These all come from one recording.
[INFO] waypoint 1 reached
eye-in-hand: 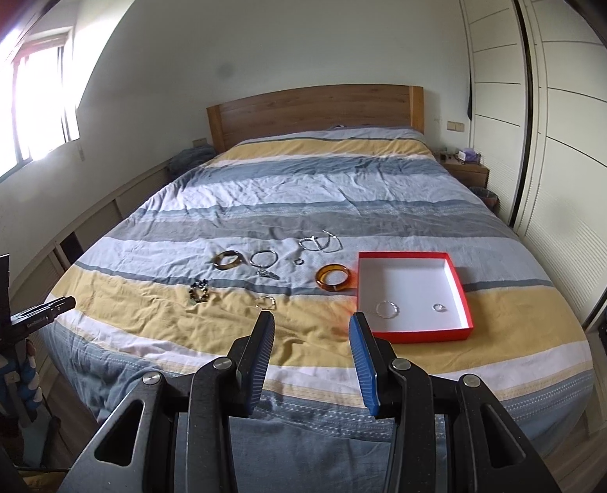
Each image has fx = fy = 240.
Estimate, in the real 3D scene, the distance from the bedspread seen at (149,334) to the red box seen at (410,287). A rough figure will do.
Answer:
around 56 cm
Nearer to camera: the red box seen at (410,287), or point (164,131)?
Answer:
the red box seen at (410,287)
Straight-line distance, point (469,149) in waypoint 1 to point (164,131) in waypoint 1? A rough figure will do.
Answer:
around 273 cm
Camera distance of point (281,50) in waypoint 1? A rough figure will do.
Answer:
around 152 cm
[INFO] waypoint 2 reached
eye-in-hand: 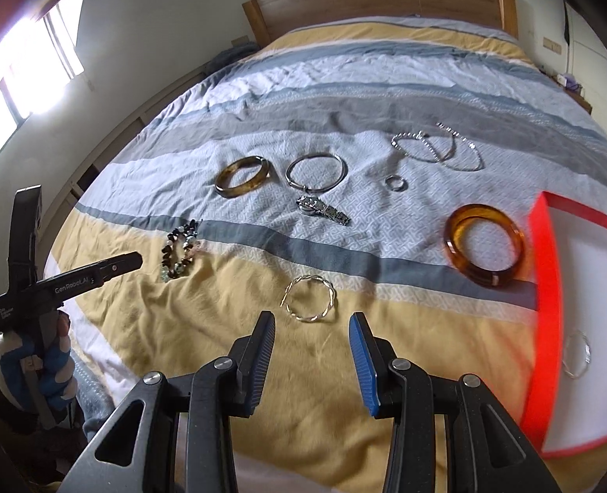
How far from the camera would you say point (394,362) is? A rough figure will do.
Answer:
around 7 cm
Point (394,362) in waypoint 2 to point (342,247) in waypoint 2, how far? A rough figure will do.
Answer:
around 14 cm
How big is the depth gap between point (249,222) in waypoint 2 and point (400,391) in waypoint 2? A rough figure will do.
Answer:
around 18 cm
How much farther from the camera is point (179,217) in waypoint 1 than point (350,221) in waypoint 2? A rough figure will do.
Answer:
71 cm
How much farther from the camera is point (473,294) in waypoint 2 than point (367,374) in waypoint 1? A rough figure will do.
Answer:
7 cm
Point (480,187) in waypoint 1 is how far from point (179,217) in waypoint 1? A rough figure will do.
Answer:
around 204 cm
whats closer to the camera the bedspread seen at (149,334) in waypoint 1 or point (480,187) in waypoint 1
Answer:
the bedspread seen at (149,334) in waypoint 1
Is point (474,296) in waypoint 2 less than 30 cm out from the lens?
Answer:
yes
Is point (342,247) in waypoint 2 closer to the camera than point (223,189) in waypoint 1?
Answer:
yes
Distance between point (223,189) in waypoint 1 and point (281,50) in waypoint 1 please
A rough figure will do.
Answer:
around 143 cm
